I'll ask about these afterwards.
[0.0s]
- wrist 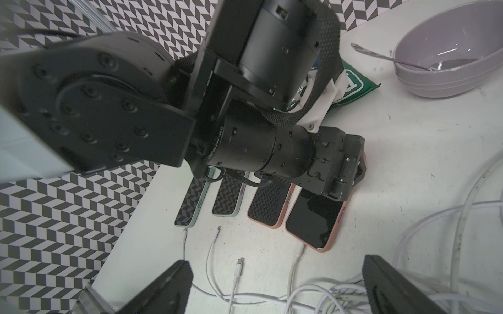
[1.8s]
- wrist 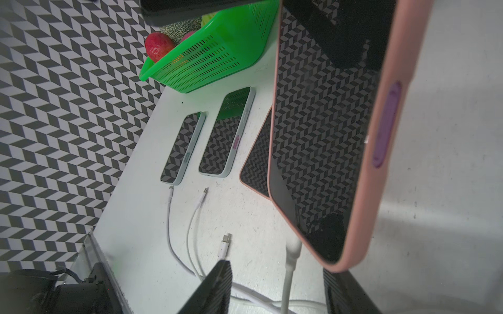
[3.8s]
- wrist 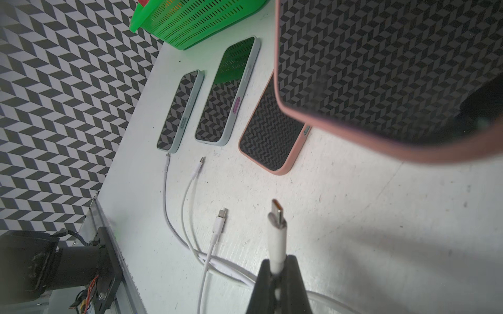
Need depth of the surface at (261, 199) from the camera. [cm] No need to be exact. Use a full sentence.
The surface at (261, 199) is at a depth of 17 cm.
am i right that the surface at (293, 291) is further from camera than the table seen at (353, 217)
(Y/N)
N
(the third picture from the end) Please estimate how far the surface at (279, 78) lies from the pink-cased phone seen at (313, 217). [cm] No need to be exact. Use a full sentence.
The segment joining the surface at (279, 78) and the pink-cased phone seen at (313, 217) has a length of 19 cm.
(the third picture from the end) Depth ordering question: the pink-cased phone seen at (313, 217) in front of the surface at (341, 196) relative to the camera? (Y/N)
N
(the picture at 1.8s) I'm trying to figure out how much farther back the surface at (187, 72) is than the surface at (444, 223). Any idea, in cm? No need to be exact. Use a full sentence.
The surface at (187, 72) sits deeper in the scene than the surface at (444, 223), by 27 cm.
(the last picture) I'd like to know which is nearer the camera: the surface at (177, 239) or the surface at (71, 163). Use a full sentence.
In the depth comparison of the surface at (177, 239) and the surface at (71, 163), the closer one is the surface at (177, 239).
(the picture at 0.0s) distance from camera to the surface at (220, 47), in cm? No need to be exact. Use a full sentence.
The surface at (220, 47) sits 10 cm from the camera.
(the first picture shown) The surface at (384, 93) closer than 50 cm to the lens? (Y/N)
Y
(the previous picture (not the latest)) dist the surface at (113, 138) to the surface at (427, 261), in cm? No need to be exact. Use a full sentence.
Measured in 3D, the distance from the surface at (113, 138) to the surface at (427, 261) is 74 cm.
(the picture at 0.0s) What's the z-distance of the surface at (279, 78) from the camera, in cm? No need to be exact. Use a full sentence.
Looking through the camera, the surface at (279, 78) is about 10 cm away.
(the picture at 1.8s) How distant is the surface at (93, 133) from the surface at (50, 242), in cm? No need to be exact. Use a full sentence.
Taking depth into account, the surface at (50, 242) and the surface at (93, 133) are 30 cm apart.
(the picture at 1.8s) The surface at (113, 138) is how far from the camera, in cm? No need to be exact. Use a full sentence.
The surface at (113, 138) sits 56 cm from the camera.
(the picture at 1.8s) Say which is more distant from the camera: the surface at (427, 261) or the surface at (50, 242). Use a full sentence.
Measured from the camera, the farther of the surface at (427, 261) and the surface at (50, 242) is the surface at (50, 242).
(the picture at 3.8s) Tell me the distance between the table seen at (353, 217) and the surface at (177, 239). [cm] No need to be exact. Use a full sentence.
The direct distance between the table seen at (353, 217) and the surface at (177, 239) works out to 22 cm.
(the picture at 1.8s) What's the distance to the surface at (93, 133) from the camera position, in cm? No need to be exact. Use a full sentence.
The camera is separated from the surface at (93, 133) by 52 cm.
